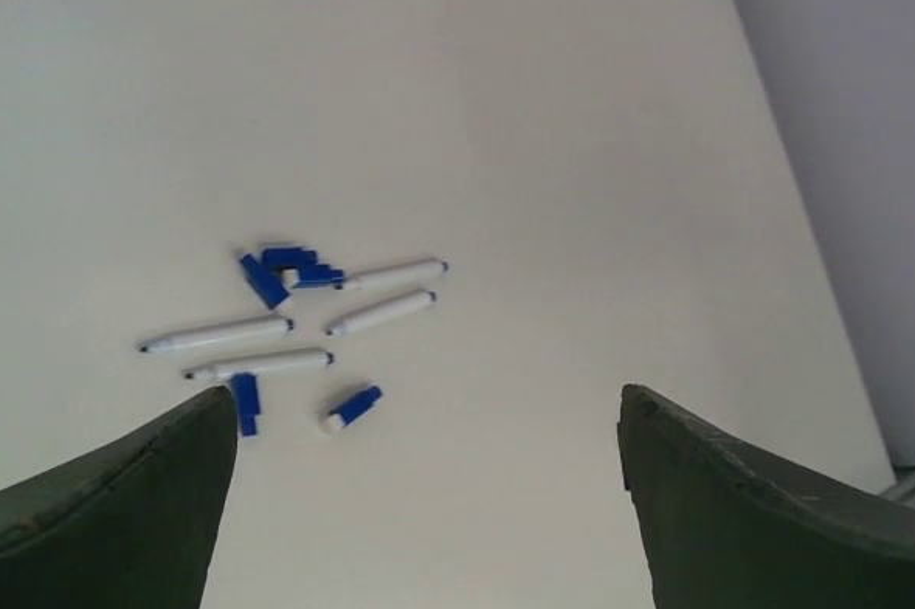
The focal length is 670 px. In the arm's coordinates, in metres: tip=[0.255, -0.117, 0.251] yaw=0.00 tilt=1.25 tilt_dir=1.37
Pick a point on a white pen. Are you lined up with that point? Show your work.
White pen: at (394, 307)
Spot straight below the gripper: (187, 475)
Offset right in the image ≈ 0.120 m
Offset up in the image ≈ 0.113 m
Image right, in the arm's axes = (cos(yaw), sin(yaw)) = (cos(0.00), sin(0.00)) = (1.000, 0.000)
Image up, in the arm's axes = (-sin(yaw), cos(yaw)) = (0.000, 1.000)
Move = offset right × image right + offset up × image up = 0.120 × (1.000, 0.000) + 0.113 × (0.000, 1.000) = (0.120, 0.113) m
New position = tip + move = (0.255, -0.117) + (0.120, 0.113) = (0.375, -0.004) m
Distance to move = √(0.120² + 0.113²) = 0.165 m
Lined up (within 0.02 m)? 0.165 ≥ 0.02, so no
